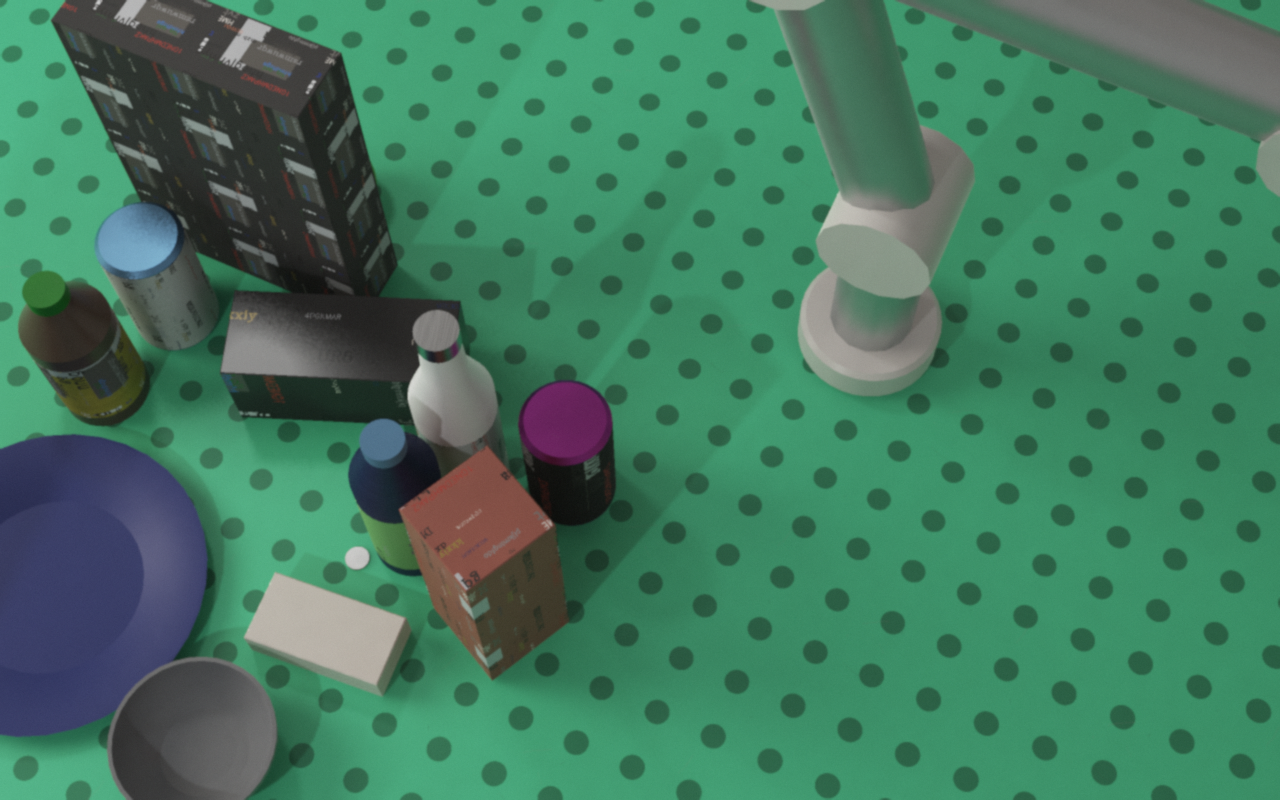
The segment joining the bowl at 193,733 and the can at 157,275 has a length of 0.33 meters.
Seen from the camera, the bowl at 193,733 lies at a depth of 1.24 meters.
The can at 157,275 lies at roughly 1.28 meters from the camera.
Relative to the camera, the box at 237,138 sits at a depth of 1.20 meters.
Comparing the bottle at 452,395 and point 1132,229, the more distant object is point 1132,229.
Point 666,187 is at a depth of 1.44 meters.
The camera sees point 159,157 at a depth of 1.29 meters.
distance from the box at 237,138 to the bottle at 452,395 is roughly 0.23 meters
